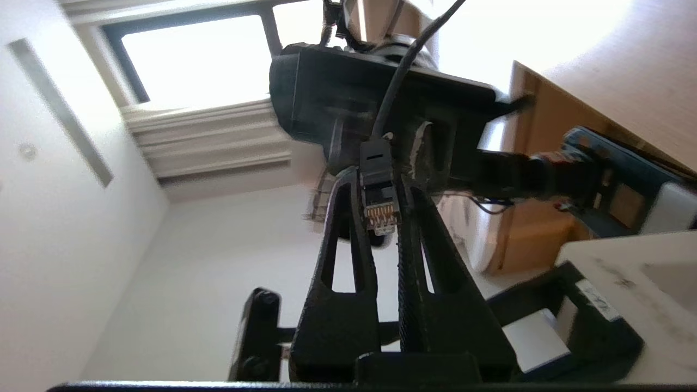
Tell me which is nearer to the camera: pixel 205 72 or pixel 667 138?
pixel 667 138

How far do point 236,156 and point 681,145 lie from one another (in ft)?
9.903

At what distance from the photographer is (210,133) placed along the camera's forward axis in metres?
2.950

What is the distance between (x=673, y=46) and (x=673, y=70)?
0.082 feet

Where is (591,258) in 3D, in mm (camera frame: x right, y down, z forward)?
(226, 57, 325)

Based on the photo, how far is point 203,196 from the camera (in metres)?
3.225

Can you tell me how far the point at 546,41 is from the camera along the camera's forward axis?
0.603 metres

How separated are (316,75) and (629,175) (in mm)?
580

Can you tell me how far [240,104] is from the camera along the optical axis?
285.3cm

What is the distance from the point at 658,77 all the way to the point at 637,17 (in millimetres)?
78

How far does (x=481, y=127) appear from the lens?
0.620ft

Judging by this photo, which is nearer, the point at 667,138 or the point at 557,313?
the point at 557,313

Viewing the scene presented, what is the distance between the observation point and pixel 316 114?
0.200m

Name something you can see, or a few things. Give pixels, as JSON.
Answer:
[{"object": "black ethernet cable", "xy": [405, 60]}]

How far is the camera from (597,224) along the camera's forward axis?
62.7cm

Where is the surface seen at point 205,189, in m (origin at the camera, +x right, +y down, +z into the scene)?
(-1.327, -0.071, 3.192)

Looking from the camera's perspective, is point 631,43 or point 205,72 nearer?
point 631,43

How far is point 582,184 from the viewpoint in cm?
61.1
